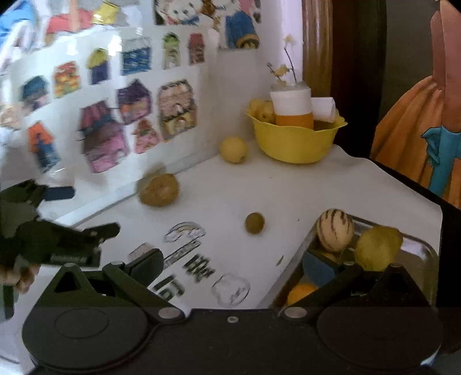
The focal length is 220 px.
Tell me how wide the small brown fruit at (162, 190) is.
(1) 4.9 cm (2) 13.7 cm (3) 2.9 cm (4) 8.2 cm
(1)

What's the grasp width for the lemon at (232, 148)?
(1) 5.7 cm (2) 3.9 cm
(1)

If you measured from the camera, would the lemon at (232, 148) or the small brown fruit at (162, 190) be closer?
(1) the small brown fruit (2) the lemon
(1)

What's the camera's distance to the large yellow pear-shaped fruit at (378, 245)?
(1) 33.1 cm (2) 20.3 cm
(2)

